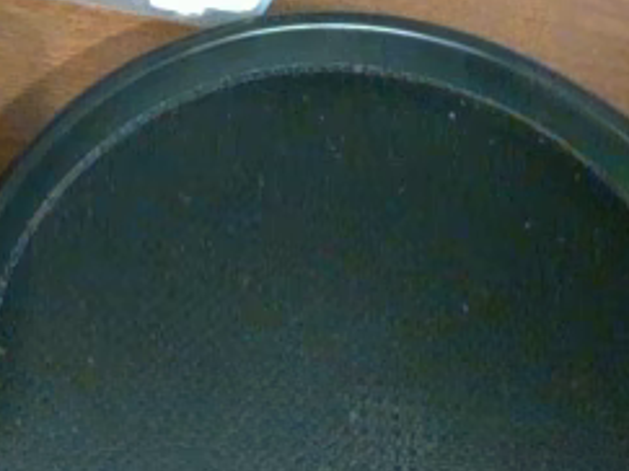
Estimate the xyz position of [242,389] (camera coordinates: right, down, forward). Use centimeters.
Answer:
(-2.9, 5.9, 32.2)

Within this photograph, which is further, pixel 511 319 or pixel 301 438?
pixel 511 319

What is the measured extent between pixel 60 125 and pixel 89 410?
11.0 cm

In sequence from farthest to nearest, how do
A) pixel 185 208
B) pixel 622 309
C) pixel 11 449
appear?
pixel 622 309, pixel 185 208, pixel 11 449

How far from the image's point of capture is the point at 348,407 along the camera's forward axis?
336 millimetres

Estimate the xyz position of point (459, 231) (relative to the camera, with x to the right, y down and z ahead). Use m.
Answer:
(0.060, -0.001, 0.384)

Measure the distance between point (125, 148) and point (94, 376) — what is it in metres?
0.096

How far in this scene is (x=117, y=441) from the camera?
11.76 inches

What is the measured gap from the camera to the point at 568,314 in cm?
38.8

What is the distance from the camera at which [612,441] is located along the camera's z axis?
0.373 metres

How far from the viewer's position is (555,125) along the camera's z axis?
41.9cm

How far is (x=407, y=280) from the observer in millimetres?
366

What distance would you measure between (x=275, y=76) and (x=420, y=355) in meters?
0.136

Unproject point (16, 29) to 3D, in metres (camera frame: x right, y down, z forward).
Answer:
(-0.129, -0.090, 0.351)

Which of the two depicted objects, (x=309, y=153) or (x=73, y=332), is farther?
(x=309, y=153)

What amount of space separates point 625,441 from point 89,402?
22.1 cm

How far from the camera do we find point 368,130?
1.269 ft

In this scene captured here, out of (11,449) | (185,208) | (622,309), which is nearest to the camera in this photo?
(11,449)

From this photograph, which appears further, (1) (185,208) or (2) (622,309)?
(2) (622,309)

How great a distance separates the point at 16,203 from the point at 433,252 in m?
0.177

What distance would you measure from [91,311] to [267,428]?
8.0cm

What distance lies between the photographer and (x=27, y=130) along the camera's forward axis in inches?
13.19

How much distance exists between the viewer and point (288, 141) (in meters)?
0.370
